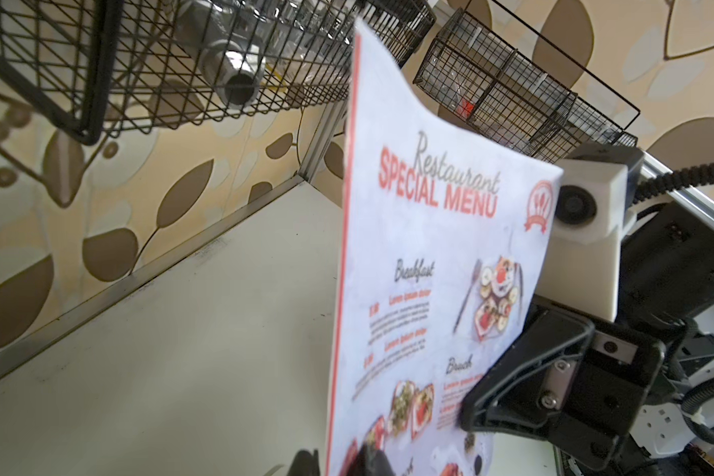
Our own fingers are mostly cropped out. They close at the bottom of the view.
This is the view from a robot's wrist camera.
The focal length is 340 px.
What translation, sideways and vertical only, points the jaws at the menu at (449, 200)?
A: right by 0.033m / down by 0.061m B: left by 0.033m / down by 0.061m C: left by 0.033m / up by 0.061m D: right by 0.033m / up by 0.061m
D

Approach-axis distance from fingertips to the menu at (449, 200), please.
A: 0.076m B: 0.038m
B

